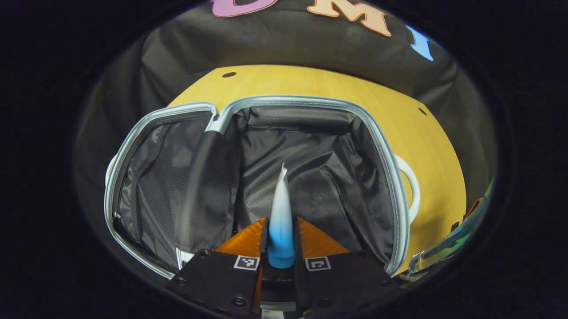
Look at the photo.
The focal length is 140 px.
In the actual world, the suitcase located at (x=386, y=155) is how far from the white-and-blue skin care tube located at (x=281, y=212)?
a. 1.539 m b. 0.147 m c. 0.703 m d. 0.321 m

b.

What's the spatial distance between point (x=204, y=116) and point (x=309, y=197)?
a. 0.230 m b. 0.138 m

a.

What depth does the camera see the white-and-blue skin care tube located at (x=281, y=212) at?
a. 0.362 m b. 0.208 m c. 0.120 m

c.

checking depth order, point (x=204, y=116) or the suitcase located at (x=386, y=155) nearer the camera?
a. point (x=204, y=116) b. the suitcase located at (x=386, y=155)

b.

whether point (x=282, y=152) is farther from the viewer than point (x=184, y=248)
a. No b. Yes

b.

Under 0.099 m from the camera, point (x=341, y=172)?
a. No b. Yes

a.

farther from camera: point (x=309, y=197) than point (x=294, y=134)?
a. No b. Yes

a.

